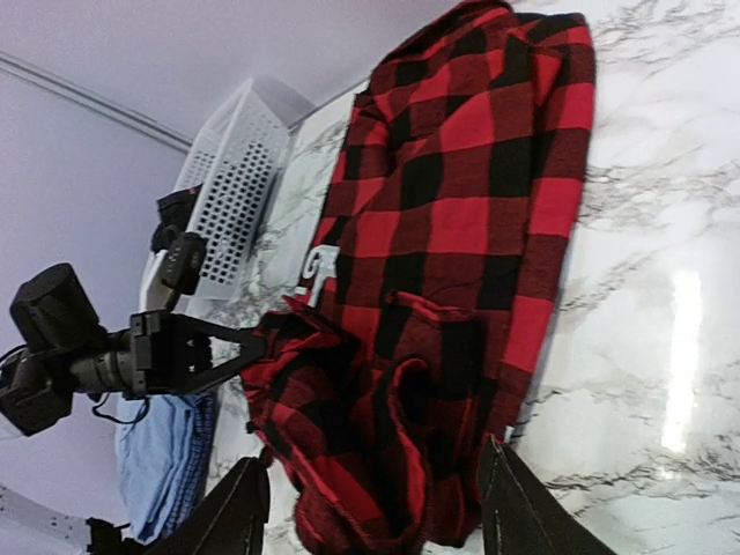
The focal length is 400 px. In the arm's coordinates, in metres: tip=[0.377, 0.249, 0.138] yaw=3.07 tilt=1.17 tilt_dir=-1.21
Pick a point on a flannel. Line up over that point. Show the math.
Flannel: pixel (412, 352)
Going straight down, the gripper lands at: (544, 465)
Gap right in the picture ≈ -0.056 m
Gap up in the picture ≈ 0.073 m
Picture right, in the arm's axes = (cos(yaw), sin(yaw)) = (cos(3.07), sin(3.07)) = (-0.997, 0.072)
Picture up, in the arm's axes = (-sin(yaw), cos(yaw)) = (-0.072, -0.997)
Move = gap right · picture right + gap up · picture up = -0.056 · (-0.997, 0.072) + 0.073 · (-0.072, -0.997) = (0.051, -0.077) m
New position = tip + move = (0.377, 0.249) + (0.051, -0.077) = (0.428, 0.172) m
Distance to move = √(0.051² + (-0.077)²) = 0.092 m
Lined up to begin with (within 0.02 m)? 0.092 ≥ 0.02, so no
